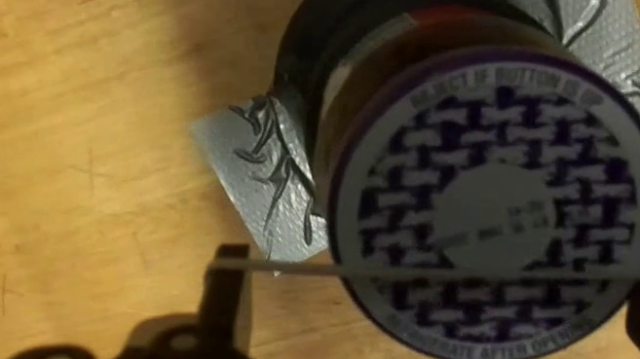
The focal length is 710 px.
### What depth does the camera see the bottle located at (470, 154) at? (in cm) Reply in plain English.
13.9 cm from the camera.

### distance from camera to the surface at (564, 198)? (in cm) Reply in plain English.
The camera is 14.1 cm from the surface at (564, 198).

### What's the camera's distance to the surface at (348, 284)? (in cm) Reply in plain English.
Looks like 14.9 cm.

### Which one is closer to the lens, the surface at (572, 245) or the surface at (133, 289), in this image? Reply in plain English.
Going with the surface at (572, 245).

